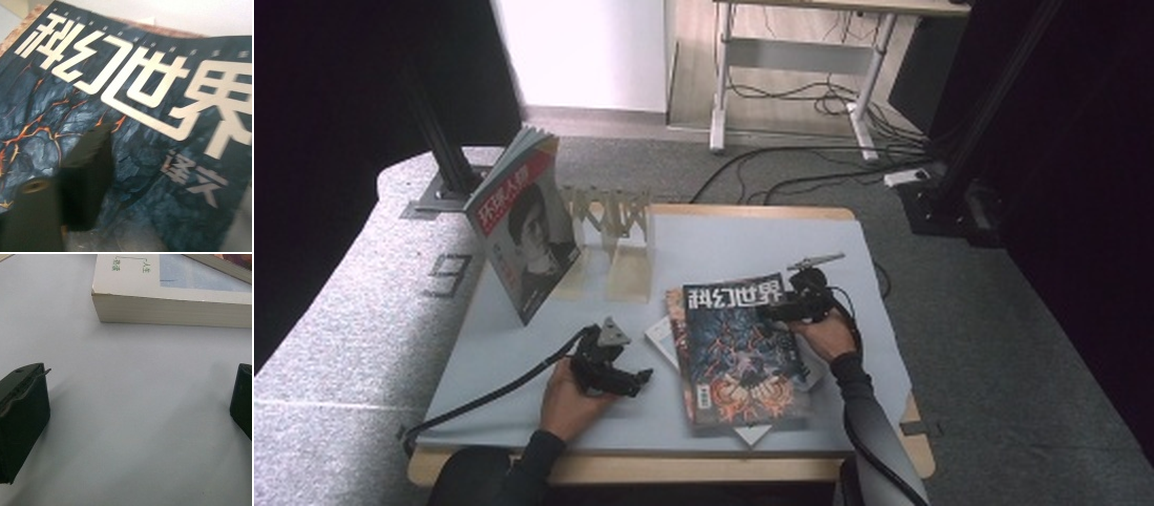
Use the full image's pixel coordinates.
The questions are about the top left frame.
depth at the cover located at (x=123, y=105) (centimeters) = 12.6
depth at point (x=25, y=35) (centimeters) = 19.1
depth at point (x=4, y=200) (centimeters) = 11.1
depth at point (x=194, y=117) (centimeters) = 10.0
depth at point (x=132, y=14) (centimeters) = 19.9
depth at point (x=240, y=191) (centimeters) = 7.4
